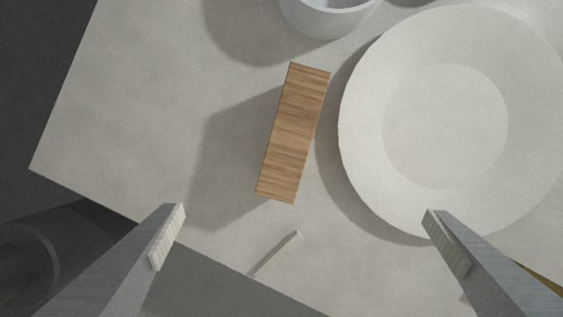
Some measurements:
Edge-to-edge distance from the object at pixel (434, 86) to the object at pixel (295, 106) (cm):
2.1 cm
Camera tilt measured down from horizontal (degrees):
85°
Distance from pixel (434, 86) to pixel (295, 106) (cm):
15.3 cm
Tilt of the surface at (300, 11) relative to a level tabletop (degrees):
88°
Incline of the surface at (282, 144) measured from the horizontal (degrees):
0°
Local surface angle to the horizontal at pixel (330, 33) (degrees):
86°
